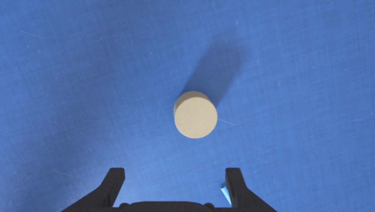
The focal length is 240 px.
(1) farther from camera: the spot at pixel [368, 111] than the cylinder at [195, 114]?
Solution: Yes.
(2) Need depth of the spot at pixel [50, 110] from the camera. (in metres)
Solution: 0.22 m.
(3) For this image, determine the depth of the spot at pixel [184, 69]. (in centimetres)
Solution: 22 cm.
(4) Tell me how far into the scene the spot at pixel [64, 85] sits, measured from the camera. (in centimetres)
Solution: 22 cm.
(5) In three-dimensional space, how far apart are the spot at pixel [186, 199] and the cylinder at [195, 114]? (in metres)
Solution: 0.11 m.
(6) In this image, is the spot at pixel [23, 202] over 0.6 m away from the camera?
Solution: No.
